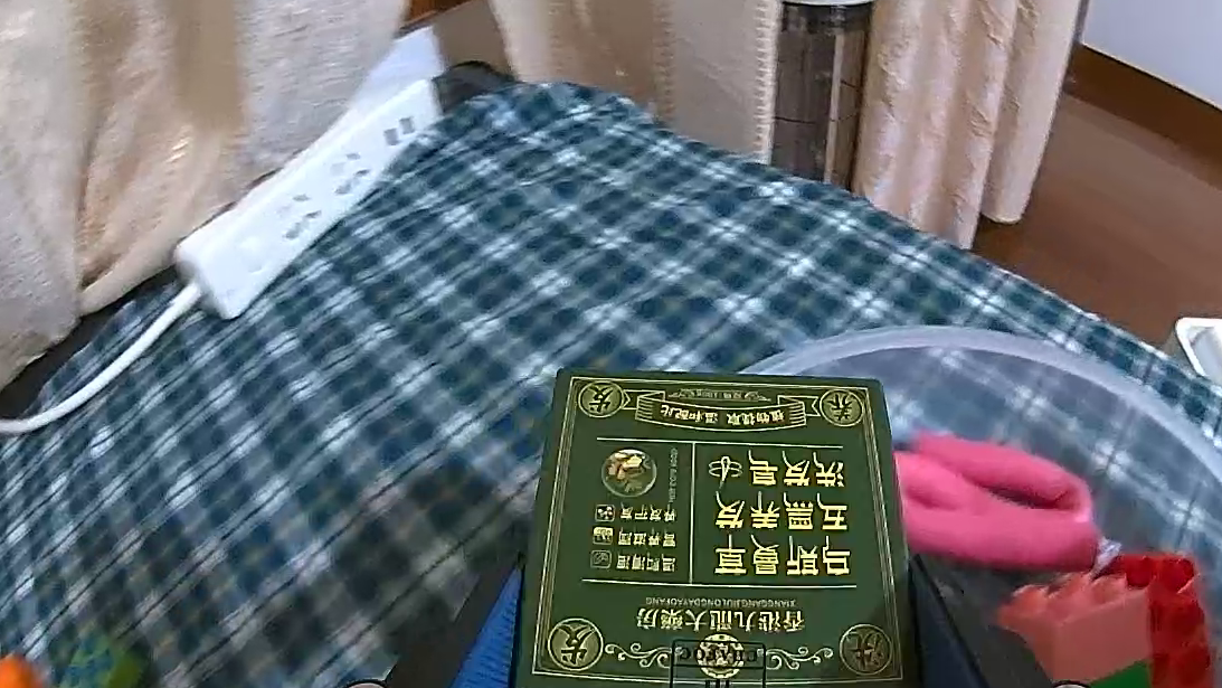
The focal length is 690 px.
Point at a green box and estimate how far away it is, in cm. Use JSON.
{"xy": [716, 554], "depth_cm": 11.2}
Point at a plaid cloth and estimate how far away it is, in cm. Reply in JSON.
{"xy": [319, 463], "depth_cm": 23.7}
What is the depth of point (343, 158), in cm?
33.4
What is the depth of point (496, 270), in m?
0.308
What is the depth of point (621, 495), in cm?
11.8
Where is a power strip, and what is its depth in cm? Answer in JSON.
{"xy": [244, 246], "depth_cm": 29.0}
